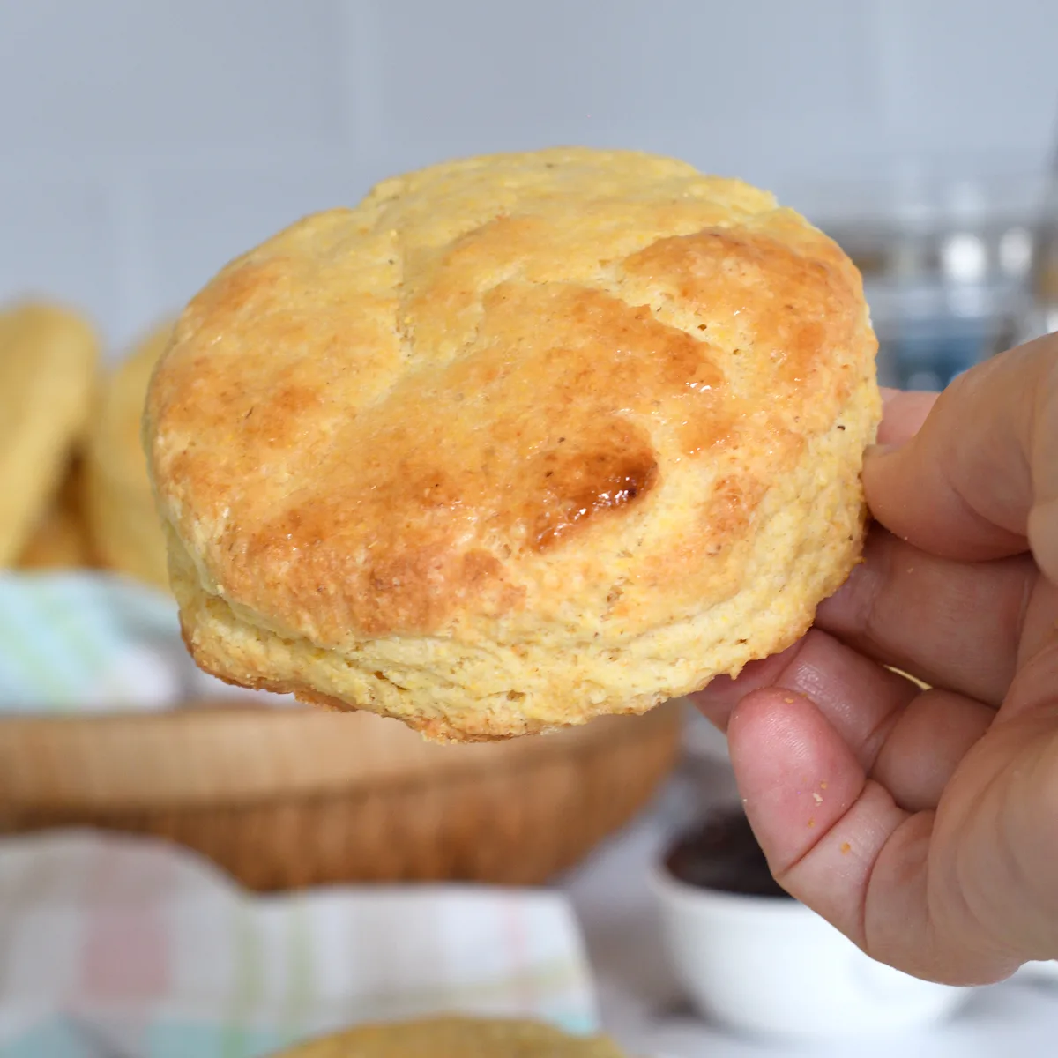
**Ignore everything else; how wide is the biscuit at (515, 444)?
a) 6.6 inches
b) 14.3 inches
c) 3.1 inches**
c)

